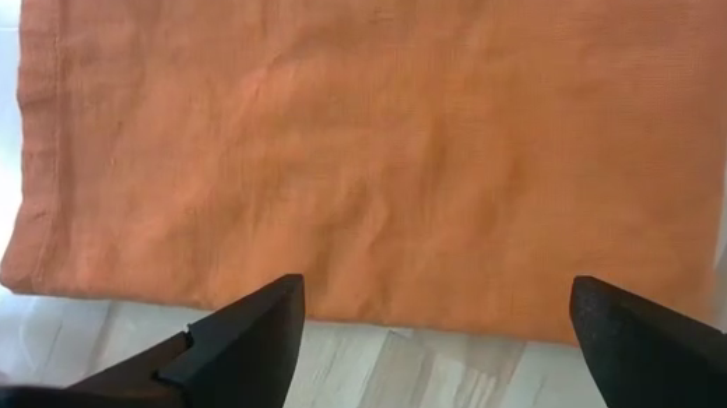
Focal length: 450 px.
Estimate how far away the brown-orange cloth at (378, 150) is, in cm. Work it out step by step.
Physical size ≈ 22.4 cm
Edge pixels: (24, 150), (724, 150)
Apparent size = 724 − 24 = 700 px
Distance from the camera = focal length × physical size ÷ apparent size = 450 × 22.4 ÷ 700 = 14.4 cm
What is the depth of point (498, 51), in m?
0.139
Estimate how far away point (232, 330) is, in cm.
7.4
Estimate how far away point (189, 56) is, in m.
0.154
